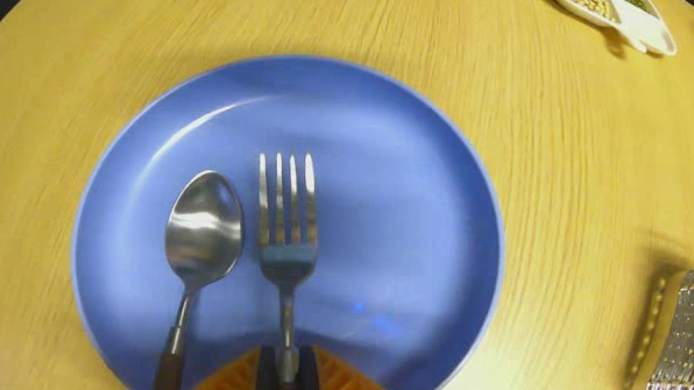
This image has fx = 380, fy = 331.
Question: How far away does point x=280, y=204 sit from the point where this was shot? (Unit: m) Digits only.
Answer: 0.183

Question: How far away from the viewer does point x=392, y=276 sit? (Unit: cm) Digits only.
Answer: 17.5

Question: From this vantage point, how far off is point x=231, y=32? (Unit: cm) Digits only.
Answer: 24.5

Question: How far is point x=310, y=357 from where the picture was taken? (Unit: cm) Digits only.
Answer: 12.7

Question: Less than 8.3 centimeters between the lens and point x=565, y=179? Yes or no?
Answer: no

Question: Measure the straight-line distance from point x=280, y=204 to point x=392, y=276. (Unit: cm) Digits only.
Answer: 6.7

